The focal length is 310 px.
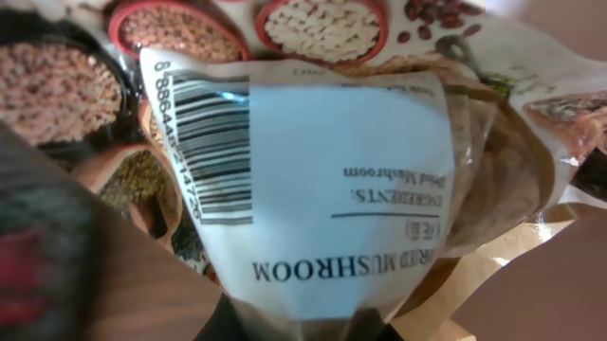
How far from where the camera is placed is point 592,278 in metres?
0.346

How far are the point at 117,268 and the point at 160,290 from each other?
62 mm

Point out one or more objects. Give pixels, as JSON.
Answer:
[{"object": "packet", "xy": [512, 160]}, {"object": "white label", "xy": [341, 180]}, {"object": "barcode", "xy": [216, 152]}]

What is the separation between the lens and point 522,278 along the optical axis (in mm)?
347

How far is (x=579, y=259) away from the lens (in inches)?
14.02

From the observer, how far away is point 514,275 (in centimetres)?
34.9

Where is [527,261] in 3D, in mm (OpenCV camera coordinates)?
(265, 108, 356)

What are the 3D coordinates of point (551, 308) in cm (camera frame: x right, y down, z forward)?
(27.3, 15.2, 33.1)

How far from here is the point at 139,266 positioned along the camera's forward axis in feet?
1.186

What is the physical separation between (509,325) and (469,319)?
0.042m

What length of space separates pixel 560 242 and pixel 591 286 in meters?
0.052

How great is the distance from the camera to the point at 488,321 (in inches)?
12.79

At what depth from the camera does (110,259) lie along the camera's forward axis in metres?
0.366

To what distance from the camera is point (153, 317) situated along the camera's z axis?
335 mm
